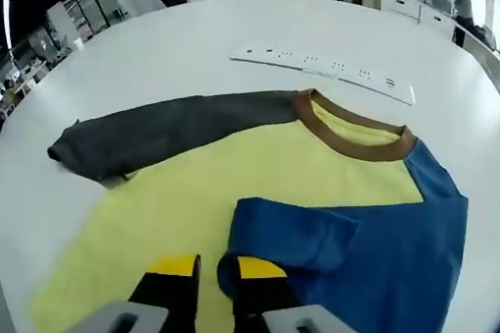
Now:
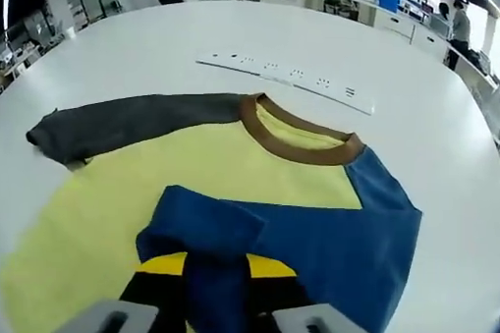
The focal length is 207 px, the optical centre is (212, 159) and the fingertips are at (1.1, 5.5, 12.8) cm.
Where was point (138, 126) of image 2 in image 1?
[181, 132]
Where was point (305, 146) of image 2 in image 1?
[364, 143]
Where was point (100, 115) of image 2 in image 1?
[129, 123]
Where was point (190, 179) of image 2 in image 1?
[255, 186]
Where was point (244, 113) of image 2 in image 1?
[300, 111]
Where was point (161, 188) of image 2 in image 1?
[231, 200]
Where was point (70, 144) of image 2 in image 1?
[101, 158]
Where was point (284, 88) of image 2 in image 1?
[328, 82]
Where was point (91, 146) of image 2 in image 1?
[130, 159]
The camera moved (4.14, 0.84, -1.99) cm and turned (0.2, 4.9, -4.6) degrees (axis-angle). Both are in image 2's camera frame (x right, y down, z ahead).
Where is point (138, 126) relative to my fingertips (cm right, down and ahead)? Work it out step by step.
Same point in image 1: (181, 132)
Lens distortion: too large to triangulate
Depth by eye ≈ 24.4 cm
Right of the camera ≈ -9.3 cm
Down from the camera ≈ -4.1 cm
From the fingertips = (right, down, depth) - fingertips = (-9.3, -4.1, 24.4) - (1.1, 5.5, 12.8) = (-10.4, -9.6, 11.6) cm
Between the fingers? no
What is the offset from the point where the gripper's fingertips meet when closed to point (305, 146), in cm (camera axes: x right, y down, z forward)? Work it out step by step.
Same point in image 1: (364, 143)
Lens distortion: too large to triangulate
Depth by eye ≈ 18.9 cm
Right of the camera ≈ 9.1 cm
Down from the camera ≈ -1.2 cm
From the fingertips = (right, down, depth) - fingertips = (9.1, -1.2, 18.9) - (1.1, 5.5, 12.8) = (8.0, -6.7, 6.1) cm
Between the fingers? no
